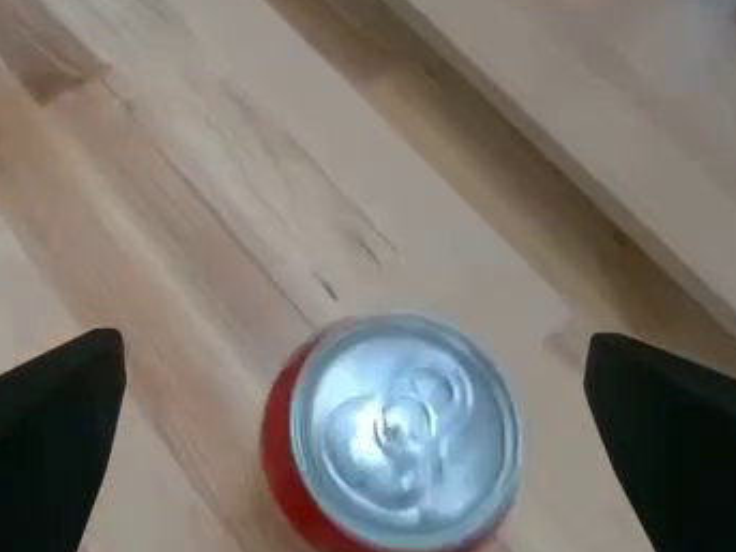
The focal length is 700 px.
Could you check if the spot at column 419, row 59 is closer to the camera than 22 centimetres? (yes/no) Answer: No
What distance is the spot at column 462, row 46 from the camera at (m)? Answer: 0.313 metres
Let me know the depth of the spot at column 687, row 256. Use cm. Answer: 28.5 centimetres
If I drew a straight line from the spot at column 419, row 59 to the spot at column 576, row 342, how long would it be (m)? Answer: 0.164 metres
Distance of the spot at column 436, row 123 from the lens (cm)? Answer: 34.8 centimetres
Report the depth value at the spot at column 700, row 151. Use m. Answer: 0.309 metres
